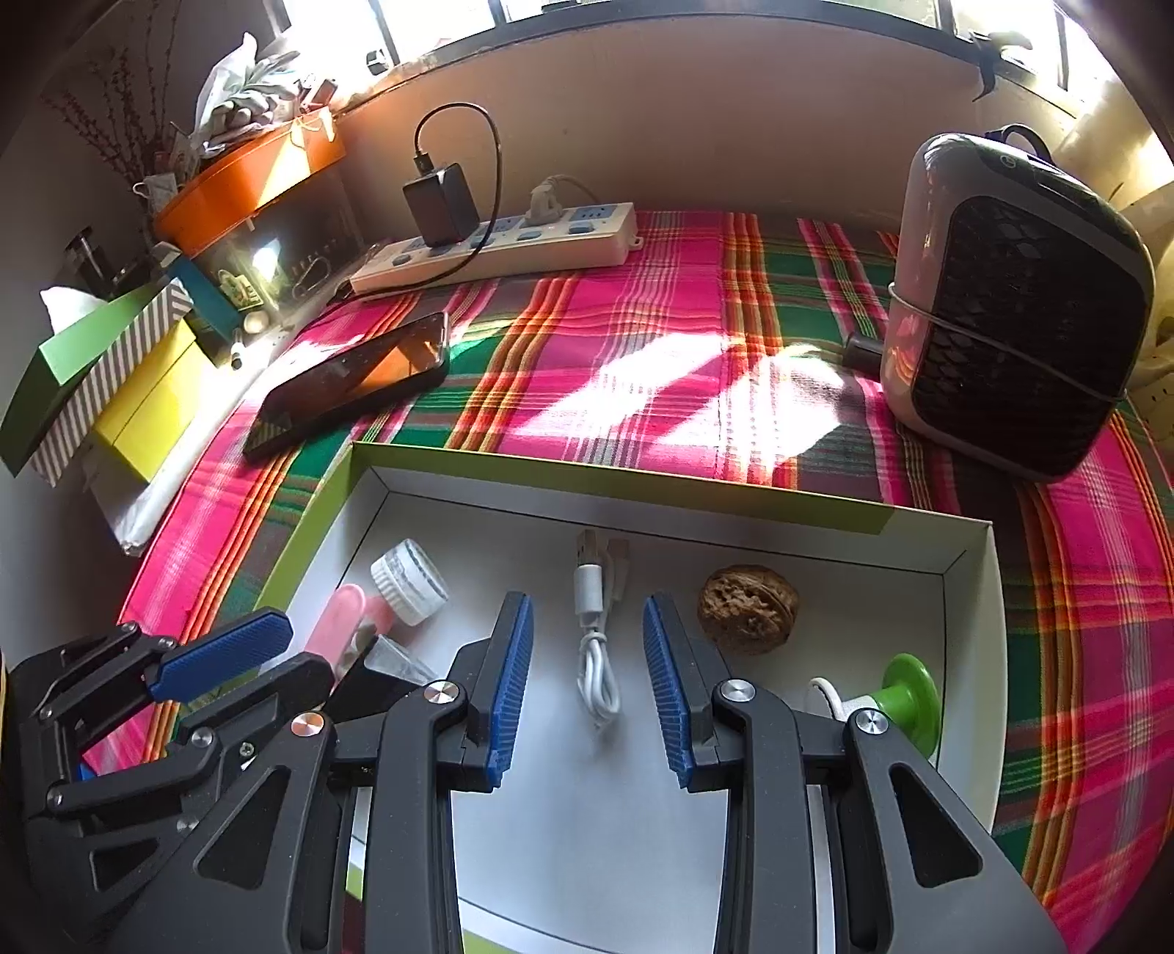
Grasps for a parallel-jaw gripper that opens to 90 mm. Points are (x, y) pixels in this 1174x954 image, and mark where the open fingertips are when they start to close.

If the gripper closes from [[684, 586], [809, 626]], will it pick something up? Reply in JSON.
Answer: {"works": true}

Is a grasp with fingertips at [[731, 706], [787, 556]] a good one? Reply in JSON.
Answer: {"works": false, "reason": "blocked"}

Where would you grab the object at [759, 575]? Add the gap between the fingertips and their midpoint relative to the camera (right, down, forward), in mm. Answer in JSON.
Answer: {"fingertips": [[667, 594], [818, 644]], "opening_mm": 51, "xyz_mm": [49, 40, 130]}

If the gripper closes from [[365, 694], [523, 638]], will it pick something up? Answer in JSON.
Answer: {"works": false, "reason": "misses"}

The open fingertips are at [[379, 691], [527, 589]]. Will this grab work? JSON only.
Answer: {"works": false, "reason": "slips"}

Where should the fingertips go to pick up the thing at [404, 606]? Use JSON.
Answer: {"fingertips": [[368, 589], [495, 609]]}

